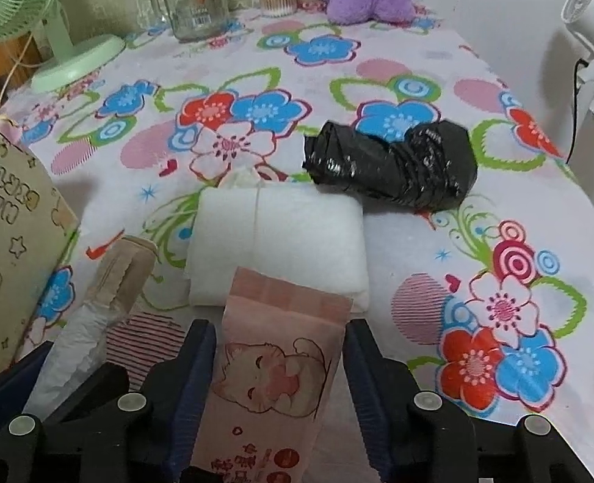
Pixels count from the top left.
how far the surface at <325, 312> from the surface at <587, 372>
[cm] Tell me briefly.

Around 14.0 cm, point to point.

Compute the depth of the surface at <441, 46> in camera coordinates. [cm] Tell me briefly.

Around 36.6 cm.

the depth at the surface at <587, 372>, in cm? Tell me briefly.

Maybe 13.4 cm.

What's the depth of the surface at <16, 117> in this frame, in cm? Tell me briefly.

Roughly 40.7 cm from the viewpoint.

How far is the surface at <325, 312> from me, looking through this camera, in cm? Tell me briefly.

11.9 cm from the camera.

Please tell me whether the surface at <137, 395> or the surface at <35, 320> is farther from the camera. Tell me briefly.

That's the surface at <35, 320>.

Along the viewing direction, how far away is the surface at <147, 271>, in cm? Tell me briefly.

14.0 cm.

